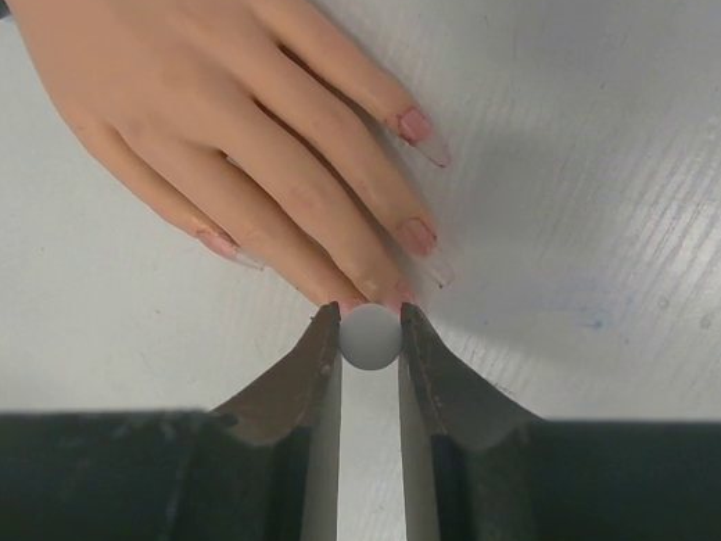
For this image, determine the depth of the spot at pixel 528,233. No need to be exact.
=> About 160 mm.
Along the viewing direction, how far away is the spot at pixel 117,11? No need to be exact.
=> About 149 mm.
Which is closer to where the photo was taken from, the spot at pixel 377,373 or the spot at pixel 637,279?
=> The spot at pixel 637,279.
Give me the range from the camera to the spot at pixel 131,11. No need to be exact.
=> About 148 mm.
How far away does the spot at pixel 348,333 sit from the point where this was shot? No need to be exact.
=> About 118 mm.
